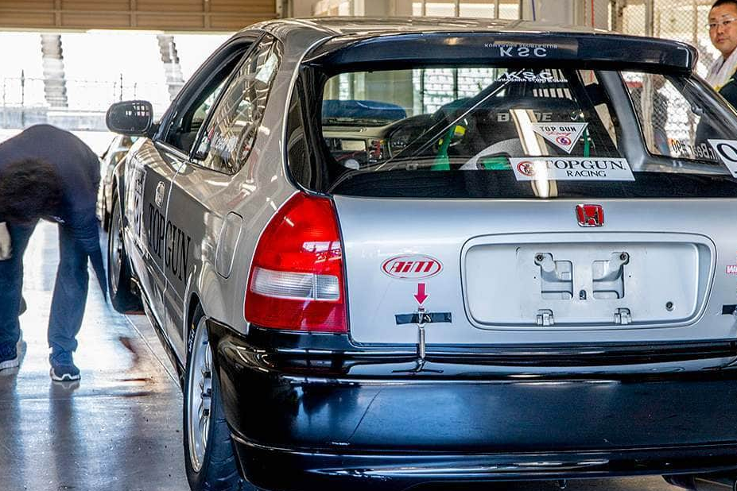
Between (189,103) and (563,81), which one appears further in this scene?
(189,103)

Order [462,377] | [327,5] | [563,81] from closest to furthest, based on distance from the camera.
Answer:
[462,377], [563,81], [327,5]

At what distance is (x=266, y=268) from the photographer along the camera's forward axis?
3.11 metres

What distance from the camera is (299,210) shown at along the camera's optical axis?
3.09 meters

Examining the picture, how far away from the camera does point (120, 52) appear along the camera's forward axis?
165 feet

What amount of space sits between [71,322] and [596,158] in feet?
11.0

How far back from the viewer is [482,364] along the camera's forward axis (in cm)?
306

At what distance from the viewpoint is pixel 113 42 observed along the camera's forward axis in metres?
50.8

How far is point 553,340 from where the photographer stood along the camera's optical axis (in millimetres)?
3126

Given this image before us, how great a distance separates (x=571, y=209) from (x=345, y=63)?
0.75 metres

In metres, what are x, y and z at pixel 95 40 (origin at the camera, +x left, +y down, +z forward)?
(11.89, -8.93, 51.09)

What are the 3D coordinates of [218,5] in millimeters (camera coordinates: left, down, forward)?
(3334, -5335, 26127)

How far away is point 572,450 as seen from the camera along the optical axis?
317 cm

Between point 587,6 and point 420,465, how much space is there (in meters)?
7.66

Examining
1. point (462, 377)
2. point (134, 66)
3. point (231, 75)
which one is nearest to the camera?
point (462, 377)

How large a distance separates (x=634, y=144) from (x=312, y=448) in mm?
1466

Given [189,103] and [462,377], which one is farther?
[189,103]

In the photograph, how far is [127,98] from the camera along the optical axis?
47342mm

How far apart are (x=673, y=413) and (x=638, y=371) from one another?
0.16 metres

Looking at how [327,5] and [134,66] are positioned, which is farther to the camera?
[134,66]

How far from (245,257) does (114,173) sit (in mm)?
3722

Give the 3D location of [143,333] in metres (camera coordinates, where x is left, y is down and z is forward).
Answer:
(1.38, 0.54, 7.19)

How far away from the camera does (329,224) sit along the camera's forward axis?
3052 mm
